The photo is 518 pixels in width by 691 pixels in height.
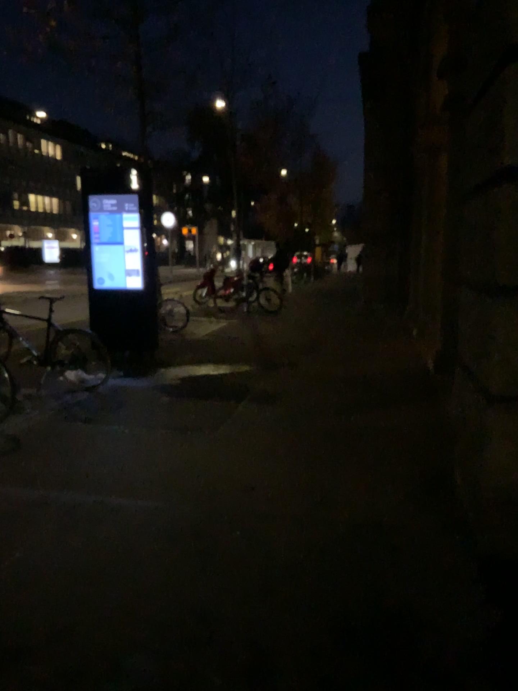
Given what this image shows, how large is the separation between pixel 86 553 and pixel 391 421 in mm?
2829

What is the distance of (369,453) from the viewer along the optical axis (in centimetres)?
417

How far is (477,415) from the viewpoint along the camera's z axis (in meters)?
2.93

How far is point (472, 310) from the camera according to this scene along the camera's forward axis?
3123mm

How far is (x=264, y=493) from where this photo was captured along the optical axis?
3.50m

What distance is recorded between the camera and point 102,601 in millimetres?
2387

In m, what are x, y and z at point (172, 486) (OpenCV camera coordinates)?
(-0.53, 0.92, 3.58)

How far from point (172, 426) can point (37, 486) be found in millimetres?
1388

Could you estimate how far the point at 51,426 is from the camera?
15.4 ft

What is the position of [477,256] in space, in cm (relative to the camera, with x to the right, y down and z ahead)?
(117, -43, 307)

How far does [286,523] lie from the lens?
3.11 metres

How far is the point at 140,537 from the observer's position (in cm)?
292

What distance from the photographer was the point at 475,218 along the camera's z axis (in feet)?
9.85

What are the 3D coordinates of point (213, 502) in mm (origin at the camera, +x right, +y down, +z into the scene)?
(-260, 954, 3365)
